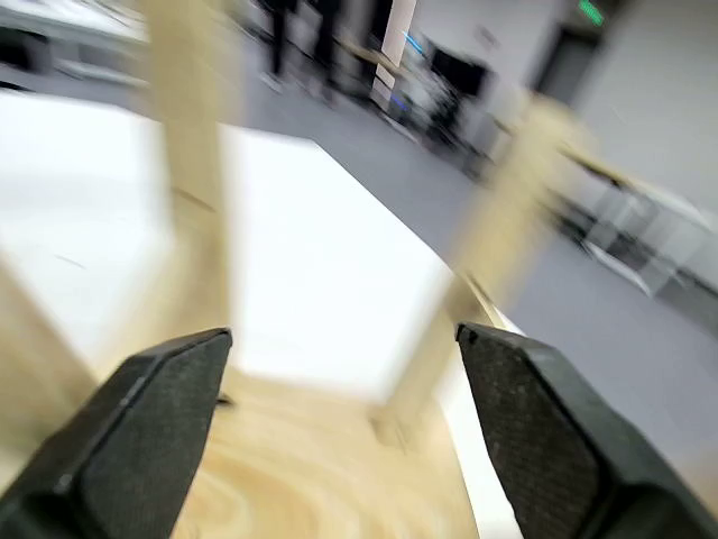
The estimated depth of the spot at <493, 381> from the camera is 8.1 centimeters.
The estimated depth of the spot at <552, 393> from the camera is 6.0 centimeters.
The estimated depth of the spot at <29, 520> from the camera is 4.4 centimeters.
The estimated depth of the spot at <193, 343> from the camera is 8.1 centimeters.
